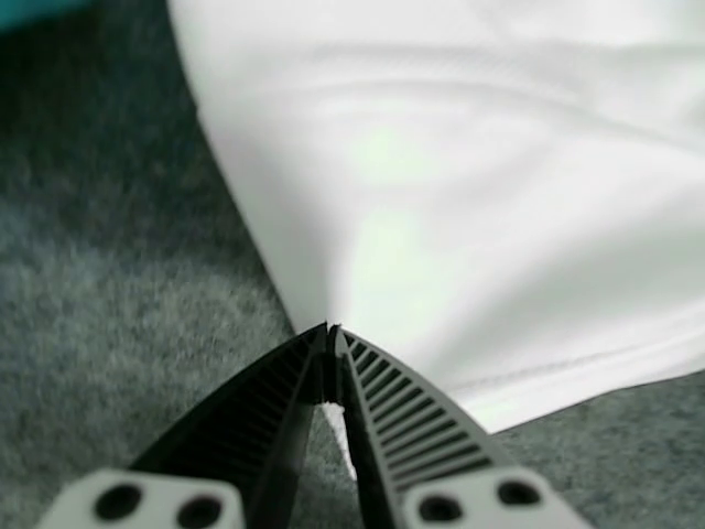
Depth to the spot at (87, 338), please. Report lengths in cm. 14.4 cm.
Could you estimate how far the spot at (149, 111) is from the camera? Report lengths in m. 0.119 m.
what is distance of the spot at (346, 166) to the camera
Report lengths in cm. 12.7 cm.
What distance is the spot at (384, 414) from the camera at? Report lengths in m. 0.096 m.
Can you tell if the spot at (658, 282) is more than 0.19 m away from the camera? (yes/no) No.
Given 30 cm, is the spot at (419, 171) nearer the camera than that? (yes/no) Yes.
